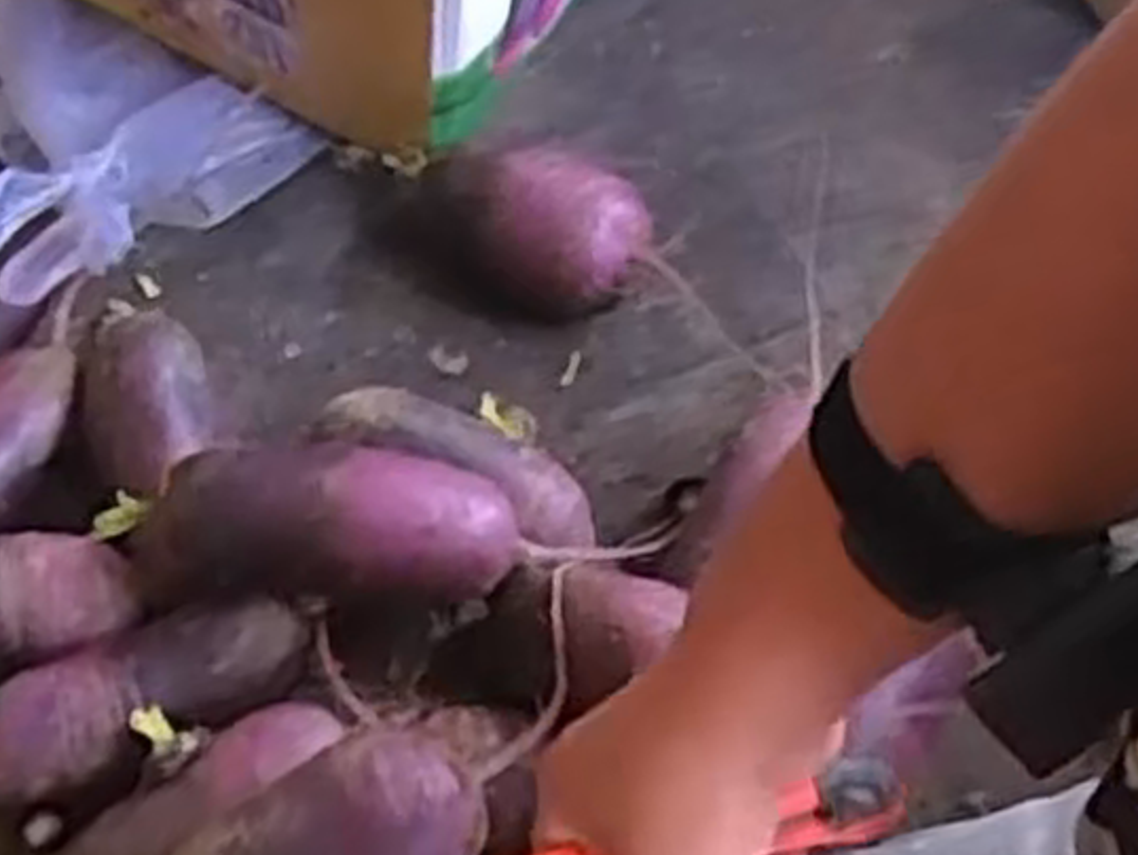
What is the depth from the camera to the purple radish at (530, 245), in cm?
87.3
